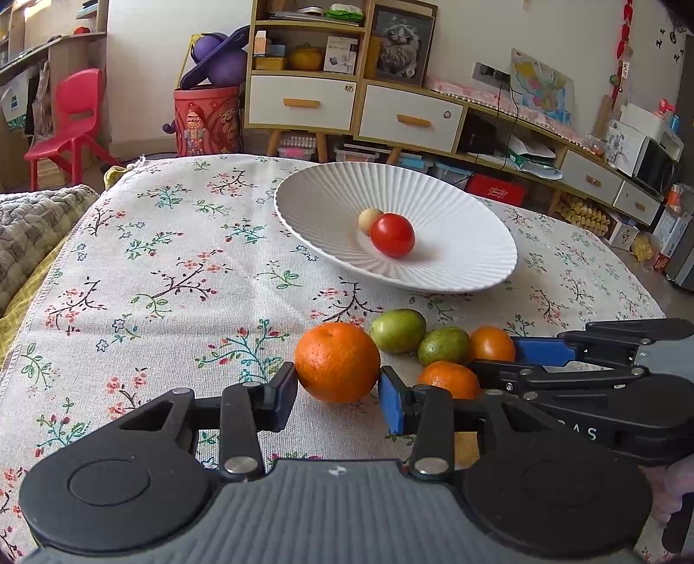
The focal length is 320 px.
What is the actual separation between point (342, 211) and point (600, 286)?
13.76 inches

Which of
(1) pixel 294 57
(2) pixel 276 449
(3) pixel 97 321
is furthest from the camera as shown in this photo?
(1) pixel 294 57

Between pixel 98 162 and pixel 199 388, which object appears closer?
pixel 199 388

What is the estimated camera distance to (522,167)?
42.44 inches

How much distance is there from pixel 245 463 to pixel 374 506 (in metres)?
0.029

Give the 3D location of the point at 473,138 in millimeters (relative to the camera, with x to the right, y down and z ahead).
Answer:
(523, -609, 1059)

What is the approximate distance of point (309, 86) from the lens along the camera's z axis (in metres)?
0.900

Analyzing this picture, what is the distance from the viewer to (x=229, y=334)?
0.614ft

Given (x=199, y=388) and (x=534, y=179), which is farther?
(x=534, y=179)

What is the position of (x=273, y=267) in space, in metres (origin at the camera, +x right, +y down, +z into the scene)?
(-0.048, -0.022, 0.239)

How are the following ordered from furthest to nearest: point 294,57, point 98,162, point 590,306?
point 98,162 > point 294,57 > point 590,306

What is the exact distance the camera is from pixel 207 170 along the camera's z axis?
1.092ft

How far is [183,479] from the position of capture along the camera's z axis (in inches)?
2.02

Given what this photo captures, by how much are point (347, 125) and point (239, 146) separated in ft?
1.432

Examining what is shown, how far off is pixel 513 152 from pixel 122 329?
4.638 feet

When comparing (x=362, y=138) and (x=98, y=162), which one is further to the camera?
(x=98, y=162)

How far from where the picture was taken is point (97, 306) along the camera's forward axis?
17.9cm

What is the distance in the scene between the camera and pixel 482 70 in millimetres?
1035

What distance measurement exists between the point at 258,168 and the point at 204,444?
31.6cm

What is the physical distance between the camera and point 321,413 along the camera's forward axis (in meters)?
0.161

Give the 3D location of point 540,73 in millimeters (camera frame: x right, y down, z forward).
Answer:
(935, -1031, 999)

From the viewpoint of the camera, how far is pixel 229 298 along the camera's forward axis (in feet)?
0.687

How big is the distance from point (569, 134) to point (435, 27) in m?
0.740
